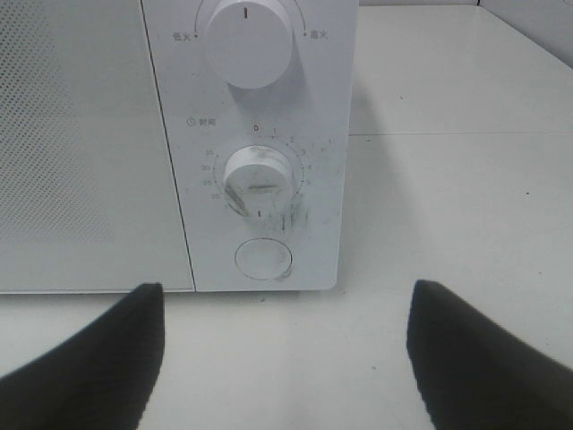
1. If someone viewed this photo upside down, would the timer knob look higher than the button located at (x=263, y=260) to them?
no
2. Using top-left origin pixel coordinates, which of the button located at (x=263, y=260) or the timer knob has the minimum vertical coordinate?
the timer knob
